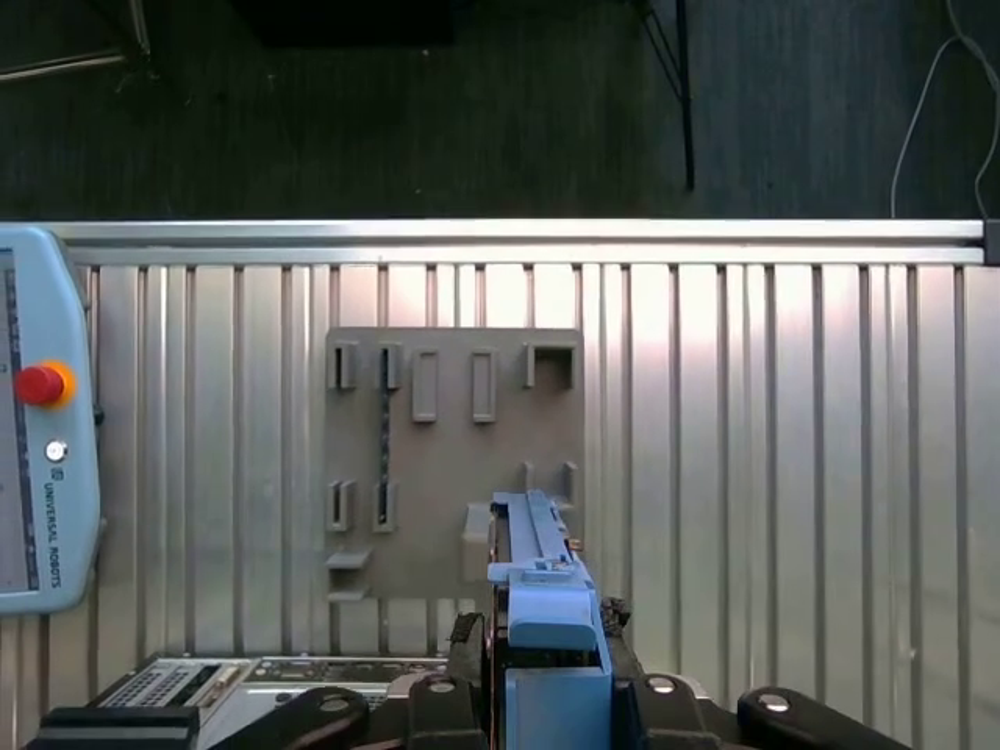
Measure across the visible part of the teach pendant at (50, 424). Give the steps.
Actual span ≈ 28.7 cm
Edges: (50, 233), (50, 611)
Apparent span = 611 - 233 = 378 px
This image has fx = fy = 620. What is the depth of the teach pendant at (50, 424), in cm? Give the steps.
Depth = focal length · actual span / apparent span = 620 · 28.7 / 378 = 47.1 cm
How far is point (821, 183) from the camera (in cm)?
134.9
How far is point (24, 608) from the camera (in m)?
0.462
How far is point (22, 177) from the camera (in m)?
1.326
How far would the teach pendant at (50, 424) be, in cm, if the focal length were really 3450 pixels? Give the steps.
Depth = focal length · actual span / apparent span = 3450 · 28.7 / 378 = 261.9 cm
